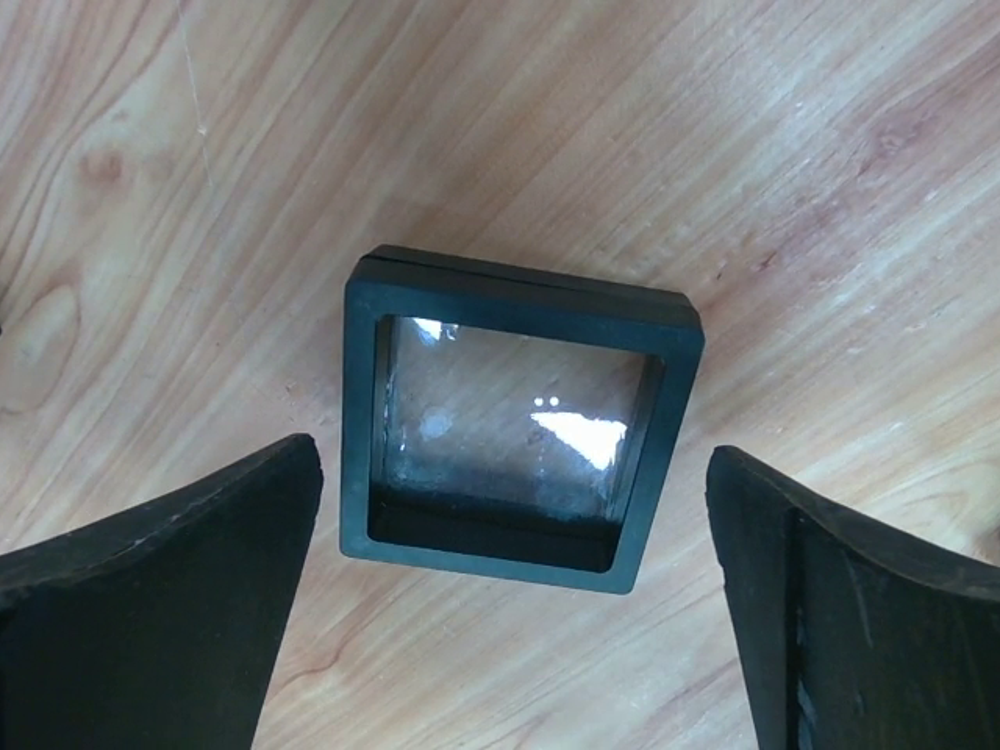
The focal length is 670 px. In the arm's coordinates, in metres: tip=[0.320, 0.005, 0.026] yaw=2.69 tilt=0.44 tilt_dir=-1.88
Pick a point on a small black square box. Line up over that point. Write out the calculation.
Small black square box: pixel (522, 367)
Where the gripper would land: (516, 424)
Gap right in the image: about 0.002 m
Gap up in the image: about 0.014 m
Image right, in the arm's axes = (cos(yaw), sin(yaw)) = (cos(2.69), sin(2.69)) = (-0.900, 0.436)
Image up, in the arm's axes = (-sin(yaw), cos(yaw)) = (-0.436, -0.900)
Move = gap right * image right + gap up * image up = 0.002 * (-0.900, 0.436) + 0.014 * (-0.436, -0.900) = (-0.008, -0.012) m
New position = tip + move = (0.320, 0.005) + (-0.008, -0.012) = (0.312, -0.007) m
Length of the move = sqrt((-0.008)^2 + (-0.012)^2) = 0.014 m
Already lined up (within 0.02 m)? 0.014 < 0.02, so yes
